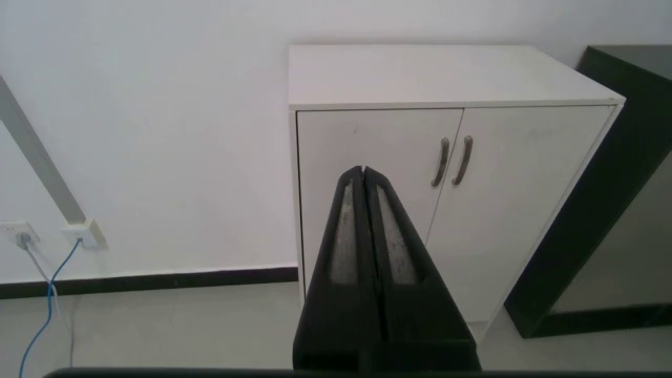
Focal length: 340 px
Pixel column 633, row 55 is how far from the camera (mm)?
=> around 785 millimeters
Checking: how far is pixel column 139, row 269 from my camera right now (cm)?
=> around 116.8 centimeters
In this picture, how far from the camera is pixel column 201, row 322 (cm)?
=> around 116.0 centimeters
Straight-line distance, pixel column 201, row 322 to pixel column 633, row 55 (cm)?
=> around 142.4 centimeters
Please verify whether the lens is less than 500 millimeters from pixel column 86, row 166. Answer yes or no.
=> no
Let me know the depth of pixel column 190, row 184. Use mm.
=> around 968 millimeters
